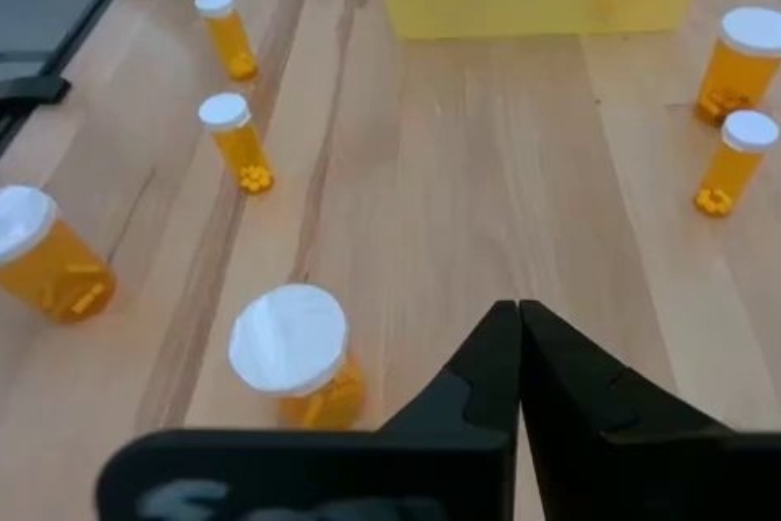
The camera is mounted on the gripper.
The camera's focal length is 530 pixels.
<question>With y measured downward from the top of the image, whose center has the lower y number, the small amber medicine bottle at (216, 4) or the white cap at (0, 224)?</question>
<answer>the small amber medicine bottle</answer>
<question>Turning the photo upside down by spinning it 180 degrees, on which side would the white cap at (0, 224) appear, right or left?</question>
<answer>right</answer>
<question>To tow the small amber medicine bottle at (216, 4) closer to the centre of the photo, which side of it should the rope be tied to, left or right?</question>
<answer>right</answer>
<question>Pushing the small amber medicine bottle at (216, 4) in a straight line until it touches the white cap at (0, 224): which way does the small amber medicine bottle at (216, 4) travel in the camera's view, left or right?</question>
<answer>left</answer>
